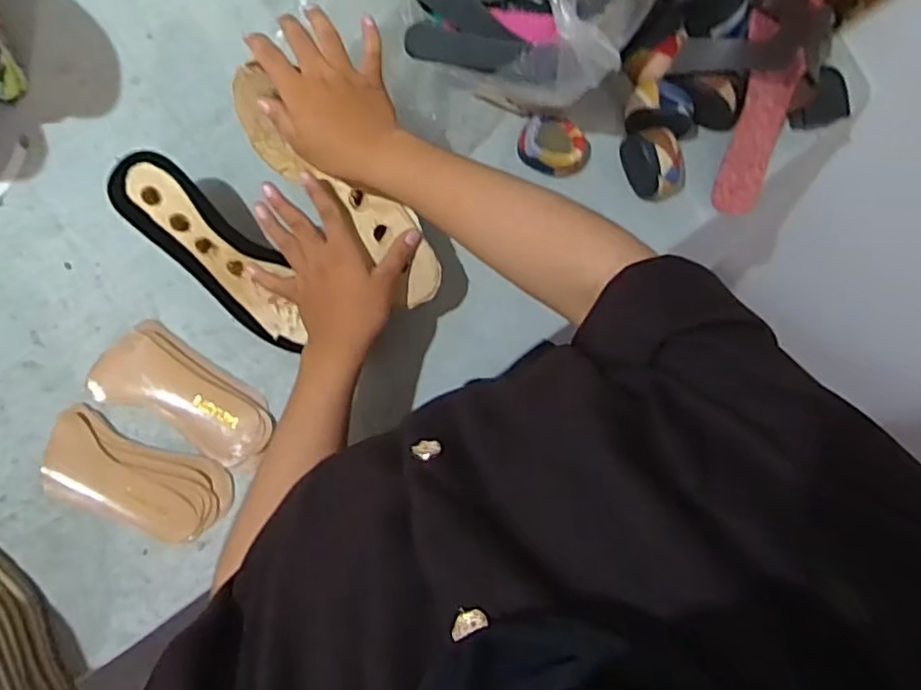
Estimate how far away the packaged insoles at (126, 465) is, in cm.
62.8
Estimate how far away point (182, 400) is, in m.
0.612
